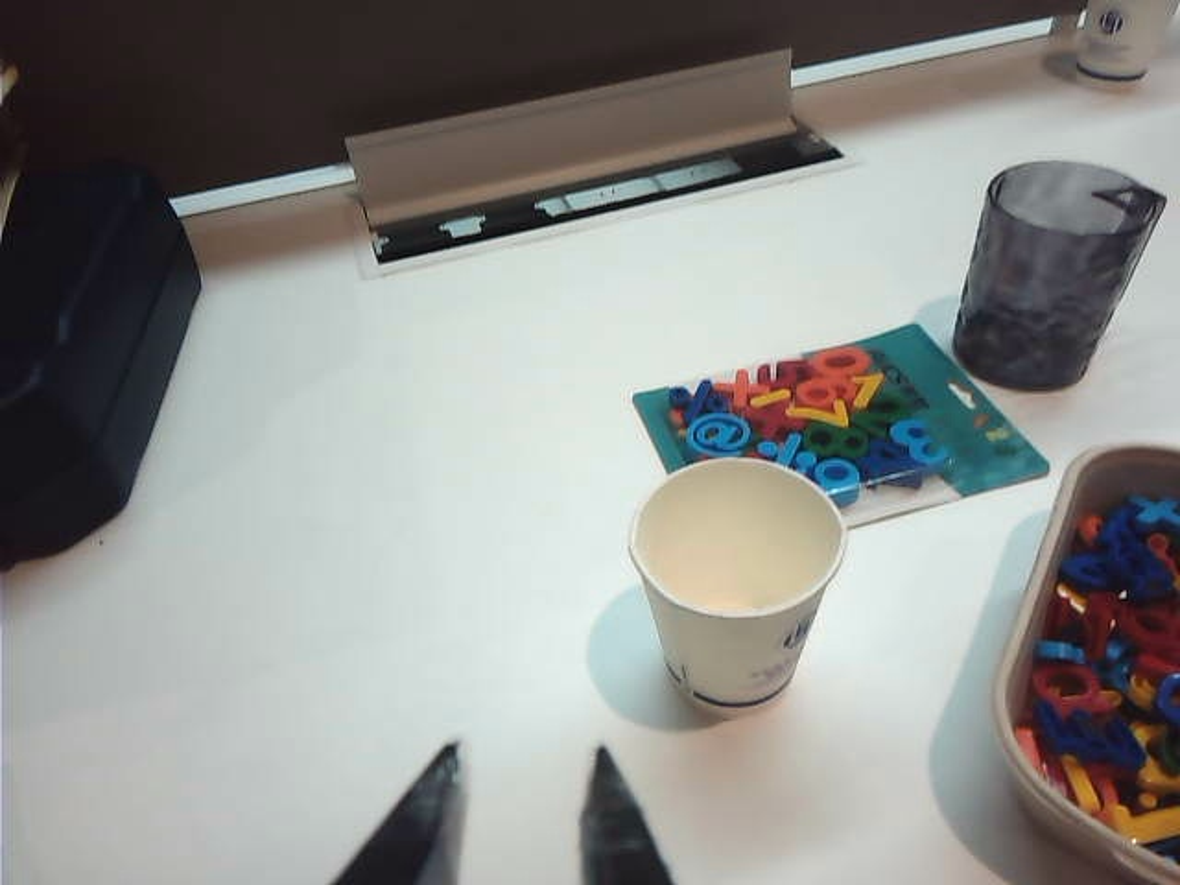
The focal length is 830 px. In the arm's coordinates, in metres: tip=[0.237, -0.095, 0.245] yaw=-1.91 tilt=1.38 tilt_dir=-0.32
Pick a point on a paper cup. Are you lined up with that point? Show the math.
Paper cup: at (734, 539)
Going straight down, the gripper lands: below the image
Error right in the image ≈ 0.041 m
Error up in the image ≈ 0.190 m
Image right, in the arm's axes = (cos(yaw), sin(yaw)) = (cos(-1.91), sin(-1.91)) = (-0.333, -0.943)
Image up, in the arm's axes = (-sin(yaw), cos(yaw)) = (0.943, -0.333)
Move = error right × image right + error up × image up = 0.041 × (-0.333, -0.943) + 0.190 × (0.943, -0.333) = (0.166, -0.102) m
Goal = tip + move = (0.237, -0.095) + (0.166, -0.102) = (0.403, -0.197) m
Distance to move = √(0.166² + (-0.102)²) = 0.195 m
Lined up (within 0.02 m)? 0.195 ≥ 0.02, so no
